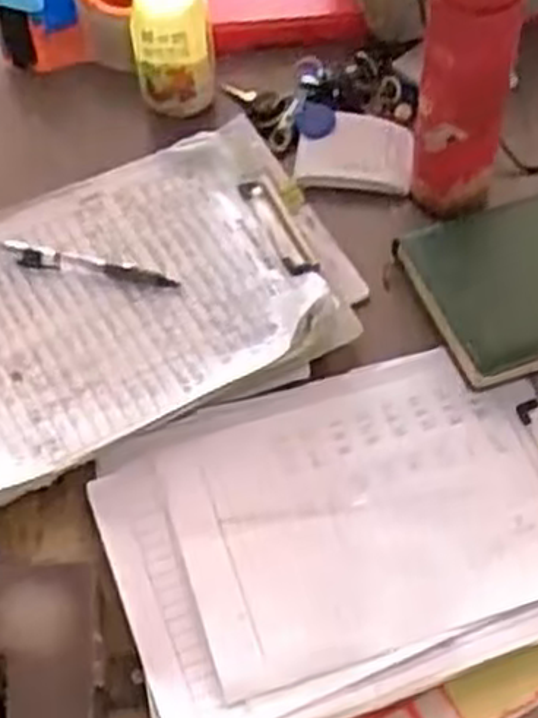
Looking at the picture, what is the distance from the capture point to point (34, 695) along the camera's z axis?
0.582m

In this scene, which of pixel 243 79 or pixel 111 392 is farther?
pixel 243 79

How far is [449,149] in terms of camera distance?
747mm

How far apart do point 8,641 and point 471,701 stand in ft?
0.874

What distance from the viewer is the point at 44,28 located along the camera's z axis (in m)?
0.862

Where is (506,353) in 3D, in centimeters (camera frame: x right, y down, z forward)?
(15.8, -0.4, 69.9)

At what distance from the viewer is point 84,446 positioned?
0.692 meters

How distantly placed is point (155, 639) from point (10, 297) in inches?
10.76

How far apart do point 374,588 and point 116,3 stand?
514mm

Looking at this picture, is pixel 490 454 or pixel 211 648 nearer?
pixel 211 648

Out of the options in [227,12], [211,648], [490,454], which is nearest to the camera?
[211,648]

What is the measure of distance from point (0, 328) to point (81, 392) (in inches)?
3.45

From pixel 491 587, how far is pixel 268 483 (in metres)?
0.153

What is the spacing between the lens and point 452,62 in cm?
69.1

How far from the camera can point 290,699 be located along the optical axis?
1.973 ft

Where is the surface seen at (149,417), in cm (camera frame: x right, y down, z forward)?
(-7.8, 3.8, 70.0)

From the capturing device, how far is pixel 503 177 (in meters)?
0.801

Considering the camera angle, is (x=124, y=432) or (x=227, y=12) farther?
(x=227, y=12)

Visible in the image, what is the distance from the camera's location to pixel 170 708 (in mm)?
603

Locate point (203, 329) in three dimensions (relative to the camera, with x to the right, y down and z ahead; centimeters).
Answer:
(-4.4, -2.0, 72.7)

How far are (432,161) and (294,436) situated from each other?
22.7 cm

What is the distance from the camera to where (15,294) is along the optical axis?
0.759 m

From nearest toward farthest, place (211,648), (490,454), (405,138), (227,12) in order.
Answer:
(211,648)
(490,454)
(405,138)
(227,12)
